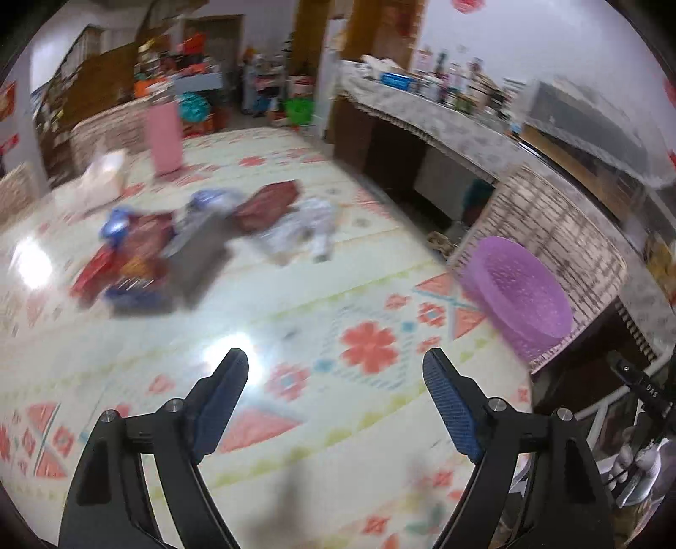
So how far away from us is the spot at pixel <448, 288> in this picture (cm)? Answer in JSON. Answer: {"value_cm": 30.5}
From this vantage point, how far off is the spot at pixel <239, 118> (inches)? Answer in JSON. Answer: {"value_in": 118.7}
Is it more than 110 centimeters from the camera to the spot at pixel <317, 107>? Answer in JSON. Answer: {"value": true}
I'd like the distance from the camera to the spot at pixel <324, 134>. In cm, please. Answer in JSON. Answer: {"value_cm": 265.8}
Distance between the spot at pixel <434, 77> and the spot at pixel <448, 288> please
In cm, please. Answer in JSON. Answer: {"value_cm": 139.2}
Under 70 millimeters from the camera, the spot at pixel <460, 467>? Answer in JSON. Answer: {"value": false}
